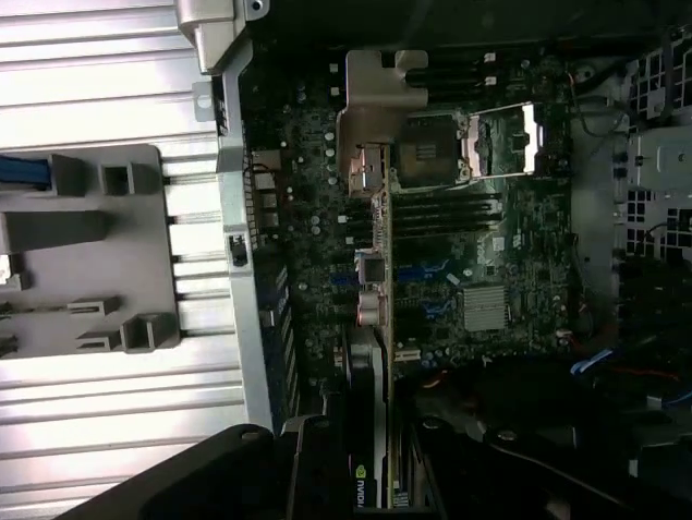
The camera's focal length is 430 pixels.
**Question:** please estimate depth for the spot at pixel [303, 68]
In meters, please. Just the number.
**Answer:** 0.398

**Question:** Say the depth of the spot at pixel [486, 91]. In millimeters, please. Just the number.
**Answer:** 403

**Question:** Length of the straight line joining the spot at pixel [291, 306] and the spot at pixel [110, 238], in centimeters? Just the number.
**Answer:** 19.5

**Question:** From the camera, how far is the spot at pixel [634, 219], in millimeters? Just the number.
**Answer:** 423

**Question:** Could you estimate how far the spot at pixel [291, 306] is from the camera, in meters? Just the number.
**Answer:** 0.428

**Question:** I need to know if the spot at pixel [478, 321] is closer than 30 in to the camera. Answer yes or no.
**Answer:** Yes.

